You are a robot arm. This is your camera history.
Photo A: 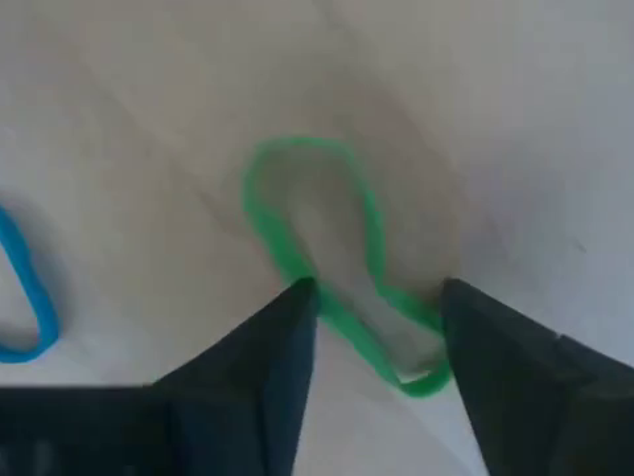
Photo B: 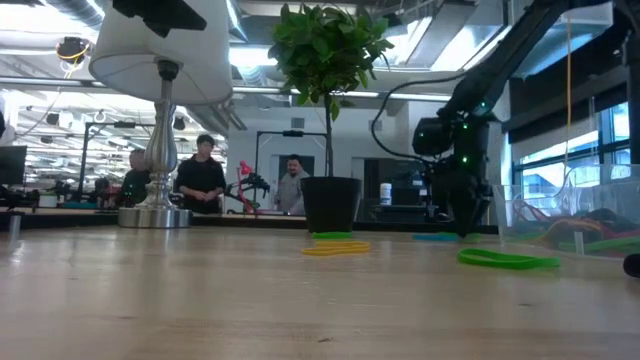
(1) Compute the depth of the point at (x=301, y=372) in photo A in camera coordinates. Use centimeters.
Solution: 9.7 centimetres
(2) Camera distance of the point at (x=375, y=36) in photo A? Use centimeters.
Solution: 8.9 centimetres
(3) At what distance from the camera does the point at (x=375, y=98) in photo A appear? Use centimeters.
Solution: 9.2 centimetres
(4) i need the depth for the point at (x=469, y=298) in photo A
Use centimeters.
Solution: 9.1 centimetres
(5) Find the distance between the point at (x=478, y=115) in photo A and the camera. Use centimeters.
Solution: 9.2 centimetres
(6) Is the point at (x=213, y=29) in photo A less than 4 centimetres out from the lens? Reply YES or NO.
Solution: NO
